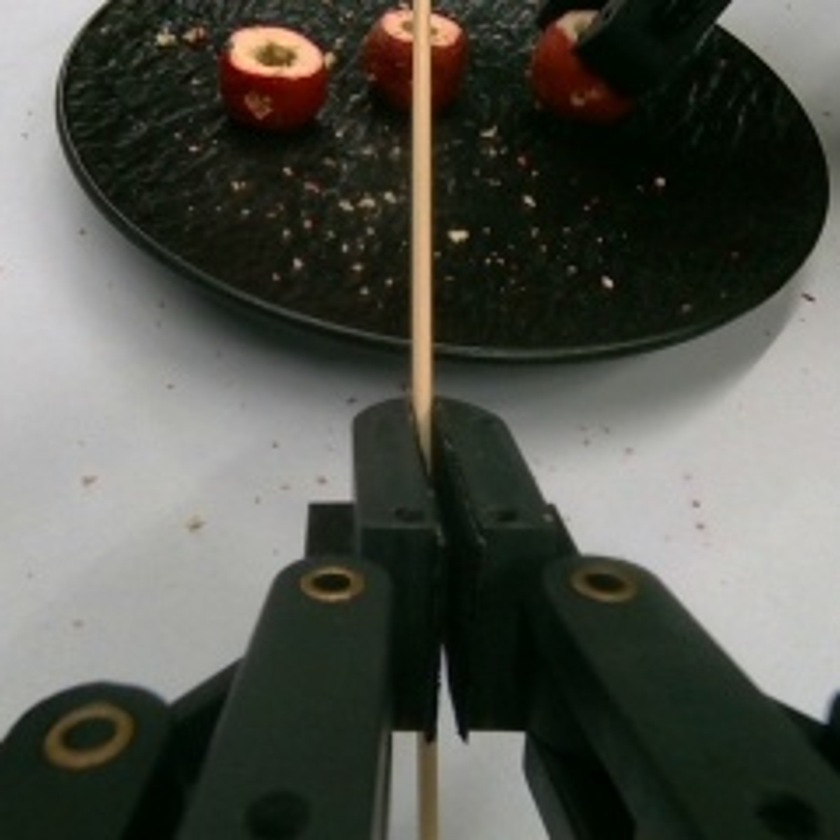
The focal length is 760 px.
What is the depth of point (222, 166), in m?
0.198
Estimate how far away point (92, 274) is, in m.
0.188
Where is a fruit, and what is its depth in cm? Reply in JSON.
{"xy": [278, 75], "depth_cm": 20.0}
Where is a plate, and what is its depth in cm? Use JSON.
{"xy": [477, 246], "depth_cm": 18.9}
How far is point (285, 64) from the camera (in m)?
0.212
